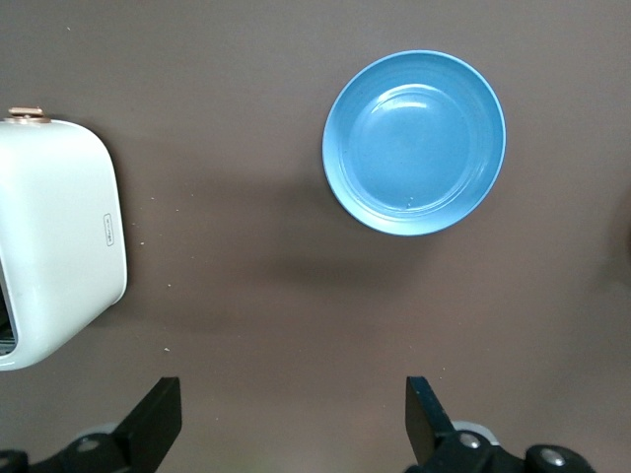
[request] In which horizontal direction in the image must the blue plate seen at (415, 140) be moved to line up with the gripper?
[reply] Left
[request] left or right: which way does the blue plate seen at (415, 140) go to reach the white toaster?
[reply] Left
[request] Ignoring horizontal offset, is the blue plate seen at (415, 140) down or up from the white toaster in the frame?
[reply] Up
